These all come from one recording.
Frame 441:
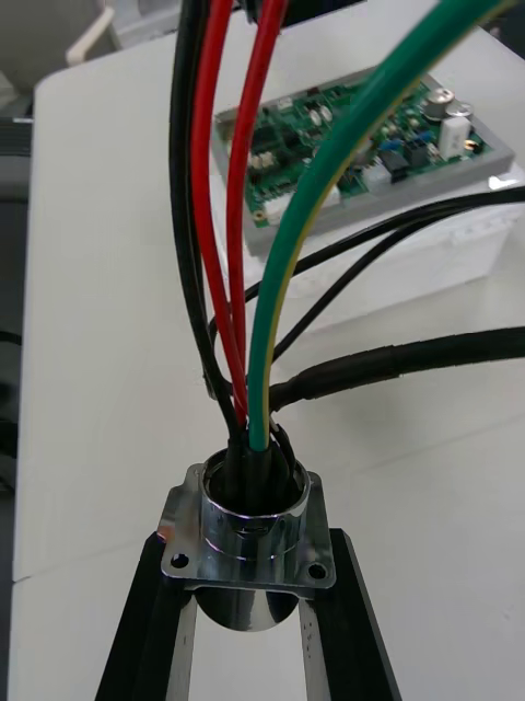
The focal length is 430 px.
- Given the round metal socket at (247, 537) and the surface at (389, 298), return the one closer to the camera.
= round metal socket at (247, 537)
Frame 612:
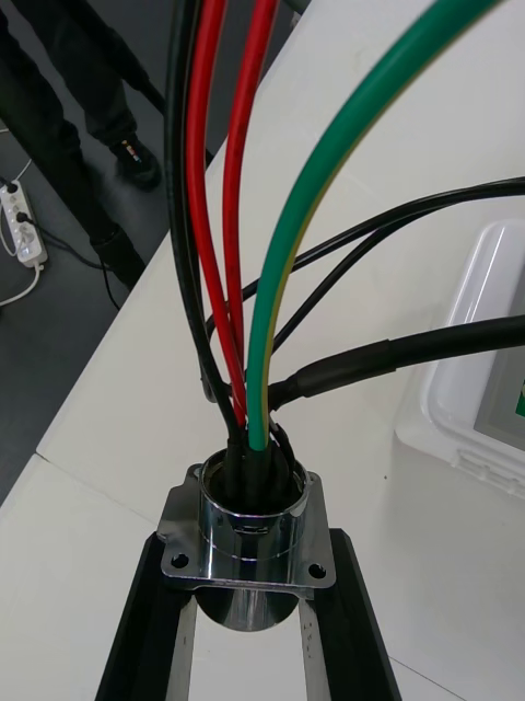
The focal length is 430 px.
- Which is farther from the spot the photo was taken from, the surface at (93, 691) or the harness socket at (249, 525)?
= surface at (93, 691)
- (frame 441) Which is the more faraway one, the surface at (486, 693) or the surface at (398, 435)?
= surface at (398, 435)
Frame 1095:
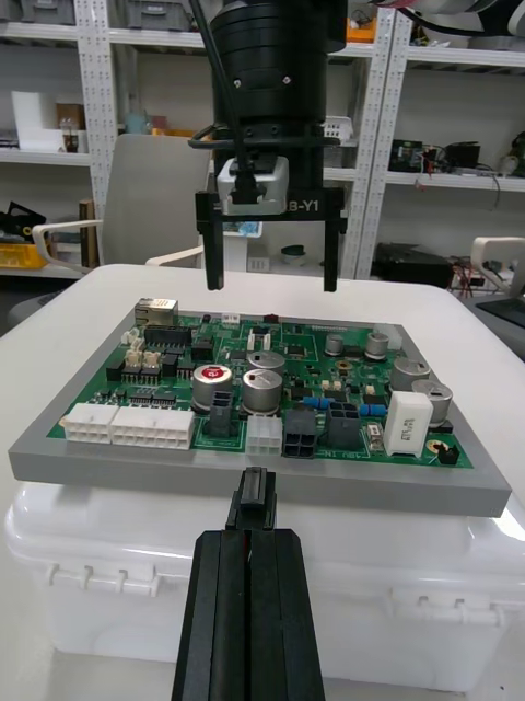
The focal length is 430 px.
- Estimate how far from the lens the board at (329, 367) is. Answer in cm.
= 25.1
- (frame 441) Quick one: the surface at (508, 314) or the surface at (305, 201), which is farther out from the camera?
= surface at (508, 314)
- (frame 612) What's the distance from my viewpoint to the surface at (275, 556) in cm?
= 9.8
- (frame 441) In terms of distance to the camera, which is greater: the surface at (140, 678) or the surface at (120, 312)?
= surface at (120, 312)
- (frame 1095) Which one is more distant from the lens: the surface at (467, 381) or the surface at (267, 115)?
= surface at (467, 381)
